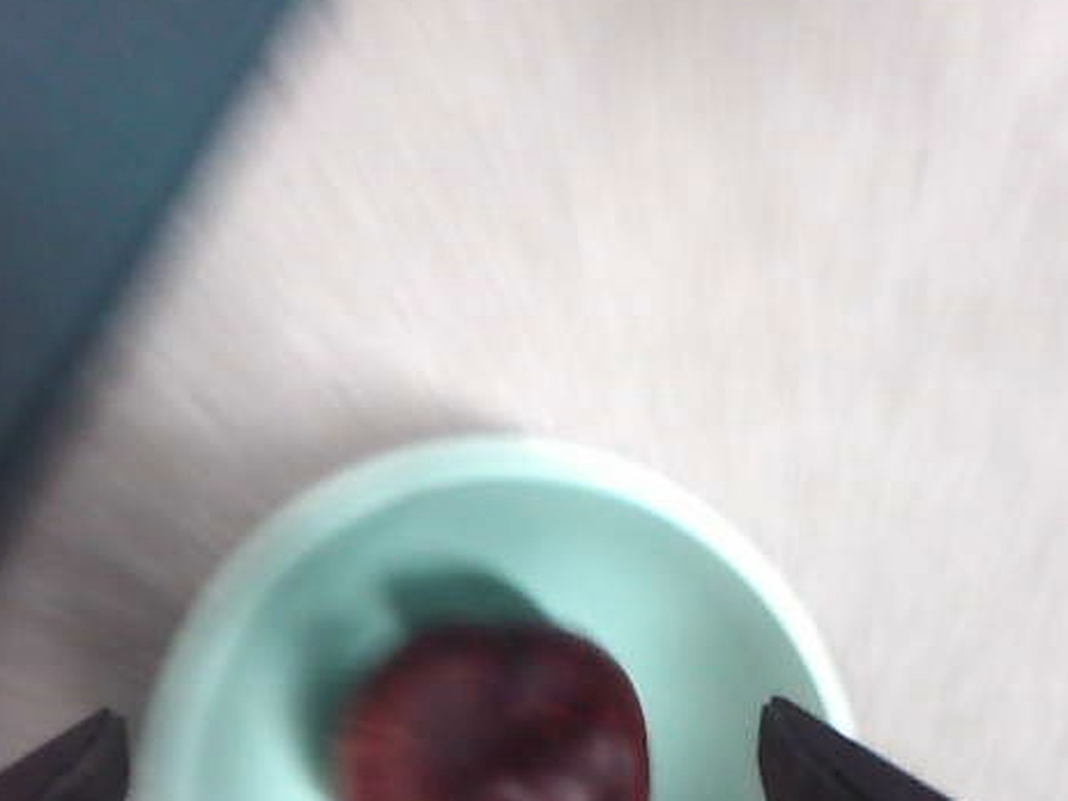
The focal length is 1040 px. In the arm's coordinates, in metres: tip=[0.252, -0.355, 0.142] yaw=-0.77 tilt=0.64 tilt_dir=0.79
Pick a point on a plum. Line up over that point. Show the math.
Plum: pixel (493, 779)
Where the gripper would land: (451, 751)
Gap right in the image ≈ 0.008 m
Gap up in the image ≈ -0.005 m
Image right, in the arm's axes = (cos(yaw), sin(yaw)) = (cos(-0.77), sin(-0.77)) = (0.718, -0.696)
Image up, in the arm's axes = (-sin(yaw), cos(yaw)) = (0.696, 0.718)
Move = gap right * image right + gap up * image up = 0.008 * (0.718, -0.696) + (-0.005) * (0.696, 0.718) = (0.002, -0.009) m
Target = tip + move = (0.252, -0.355) + (0.002, -0.009) = (0.254, -0.364) m
Distance to move = sqrt(0.002^2 + (-0.009)^2) = 0.009 m
Lined up already (within 0.02 m)? 0.009 < 0.02, so yes
